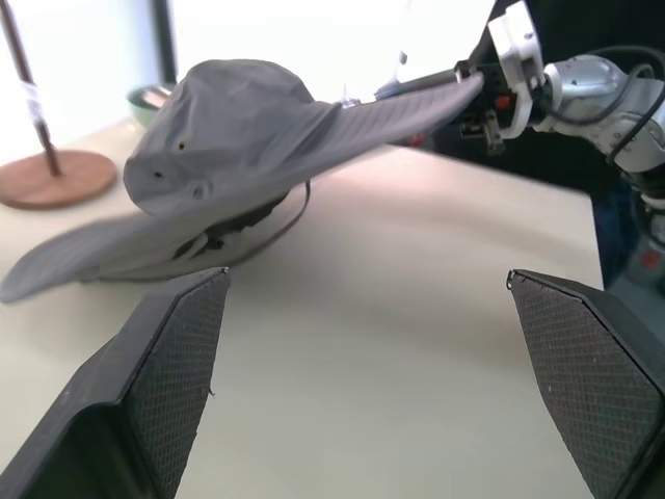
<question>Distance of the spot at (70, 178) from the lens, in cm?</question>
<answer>56.0</answer>
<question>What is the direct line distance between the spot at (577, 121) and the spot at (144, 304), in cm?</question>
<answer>41.8</answer>
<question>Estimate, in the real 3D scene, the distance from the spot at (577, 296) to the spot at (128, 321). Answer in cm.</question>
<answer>8.1</answer>
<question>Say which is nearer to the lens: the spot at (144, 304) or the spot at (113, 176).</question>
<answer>spot at (144, 304)</answer>
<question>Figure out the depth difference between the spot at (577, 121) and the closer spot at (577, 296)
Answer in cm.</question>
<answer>30.0</answer>
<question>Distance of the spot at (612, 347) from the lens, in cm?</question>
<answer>6.6</answer>
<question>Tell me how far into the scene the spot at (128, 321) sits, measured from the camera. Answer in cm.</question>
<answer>7.2</answer>
